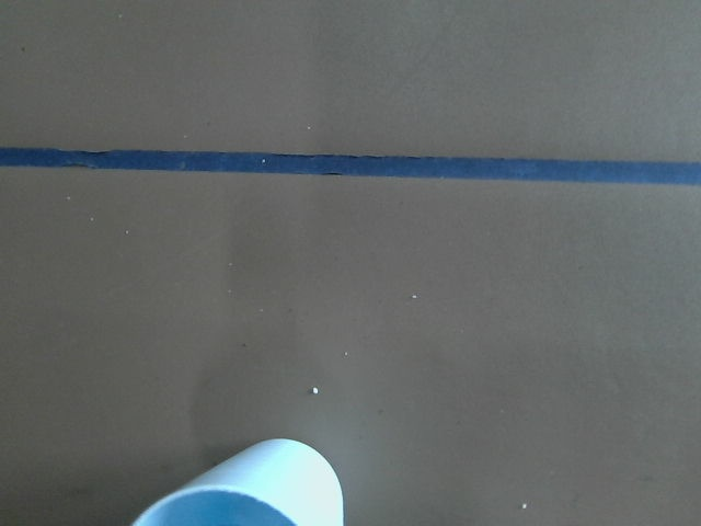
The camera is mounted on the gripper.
**Question:** How far into the scene is the surface at <107, 232>, counting from the camera?
**Answer:** The surface at <107, 232> sits about 26 cm away.

**Question:** How far are the surface at <107, 232> and the surface at <663, 387> from each other?
**Answer:** Best guess: 28 cm.

**Question:** Say how far the surface at <604, 379> is from the surface at <348, 494>.
**Answer:** My estimate is 13 cm.

